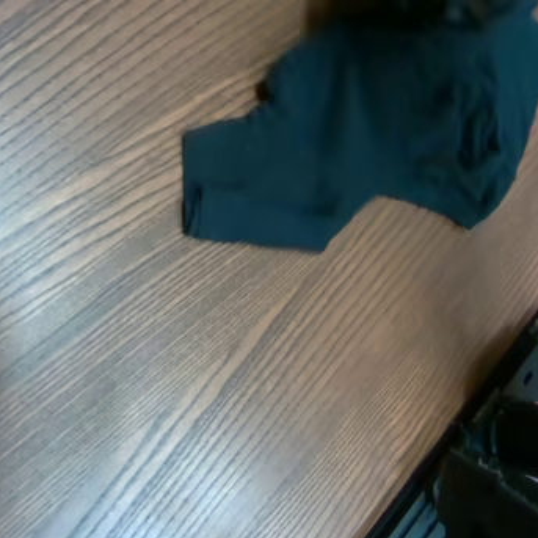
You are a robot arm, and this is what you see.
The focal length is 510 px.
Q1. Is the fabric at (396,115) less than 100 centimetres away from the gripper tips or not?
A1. Yes

